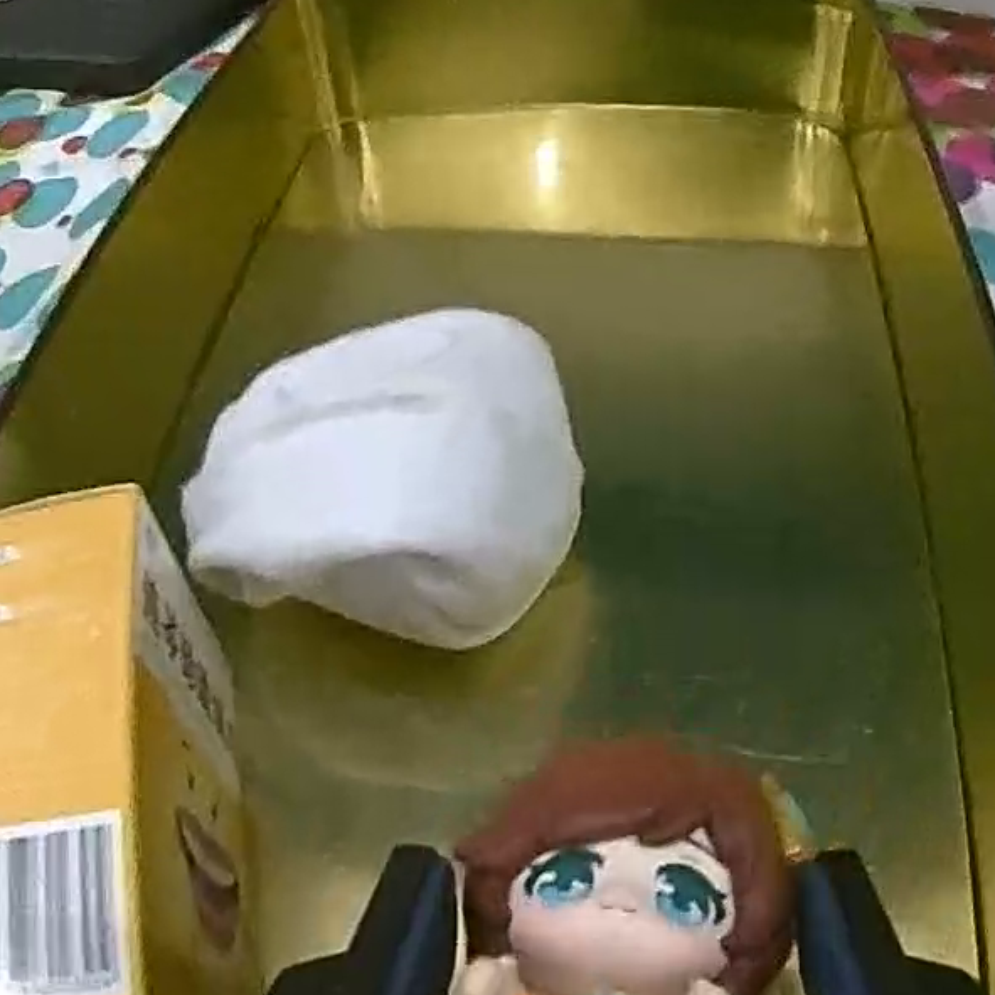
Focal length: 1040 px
For a close-range photo scan at the same distance, which of the white cloth @ column 391, row 478 or the barcode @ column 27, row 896 would take fewer shots to cover completely? Return JSON.

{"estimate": "the barcode"}

In which direction, right or left, would the barcode travel across the frame if it were taken away from the middle? Return JSON.

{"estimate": "left"}

To photograph it on a seamless paper sweep, which of the white cloth @ column 391, row 478 or the barcode would need the longer sheet? Return JSON.

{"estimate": "the white cloth"}

